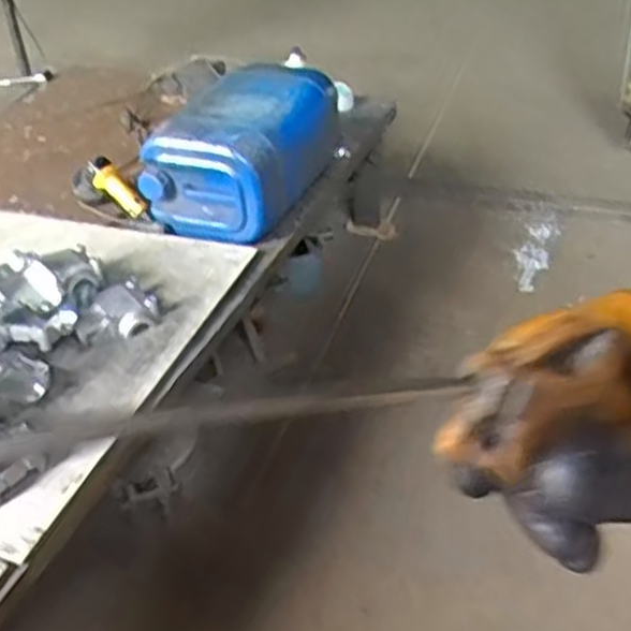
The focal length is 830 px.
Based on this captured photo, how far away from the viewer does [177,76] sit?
7.710ft

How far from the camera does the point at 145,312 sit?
1521 millimetres

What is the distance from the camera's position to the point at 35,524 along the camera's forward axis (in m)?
1.186

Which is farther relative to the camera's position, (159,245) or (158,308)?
(159,245)

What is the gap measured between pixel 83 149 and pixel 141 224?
0.408m

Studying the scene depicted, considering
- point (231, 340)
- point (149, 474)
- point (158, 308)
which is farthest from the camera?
point (231, 340)

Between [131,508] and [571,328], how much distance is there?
159.2 cm

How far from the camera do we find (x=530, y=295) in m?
2.392

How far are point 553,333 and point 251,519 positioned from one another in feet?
5.389

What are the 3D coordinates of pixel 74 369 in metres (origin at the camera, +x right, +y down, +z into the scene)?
(-0.413, 0.092, 1.459)

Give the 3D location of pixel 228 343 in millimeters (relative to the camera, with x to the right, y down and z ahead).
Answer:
(-219, 71, 2115)

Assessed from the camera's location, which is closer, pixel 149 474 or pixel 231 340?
pixel 149 474

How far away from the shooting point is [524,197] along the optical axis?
271.9cm

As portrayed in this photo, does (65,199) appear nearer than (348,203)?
Yes

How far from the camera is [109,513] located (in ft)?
5.556

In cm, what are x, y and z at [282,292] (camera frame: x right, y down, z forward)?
(-8.1, -5.8, 207.4)

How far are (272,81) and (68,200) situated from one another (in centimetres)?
53.1

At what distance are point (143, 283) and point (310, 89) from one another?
58.2cm

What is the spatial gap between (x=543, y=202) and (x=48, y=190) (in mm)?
1574

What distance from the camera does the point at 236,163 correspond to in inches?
63.12

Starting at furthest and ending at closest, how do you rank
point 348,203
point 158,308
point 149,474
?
point 348,203 > point 149,474 > point 158,308

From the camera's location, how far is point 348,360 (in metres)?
2.167

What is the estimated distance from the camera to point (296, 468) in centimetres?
189.2
